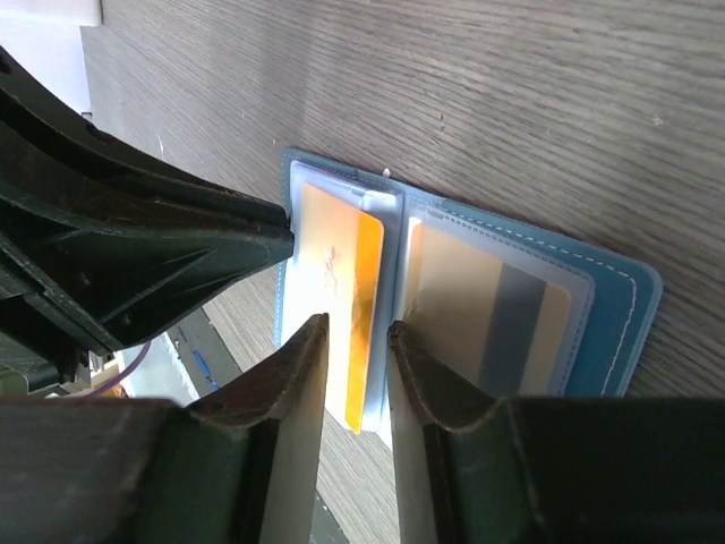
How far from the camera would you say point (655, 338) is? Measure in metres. 0.093 m
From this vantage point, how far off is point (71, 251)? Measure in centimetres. 14.0 cm
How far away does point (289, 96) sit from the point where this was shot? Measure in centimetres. 18.8 cm
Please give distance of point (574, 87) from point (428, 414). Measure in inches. 3.0 in
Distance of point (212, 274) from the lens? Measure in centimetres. 18.1 cm
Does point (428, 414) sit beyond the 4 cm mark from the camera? yes
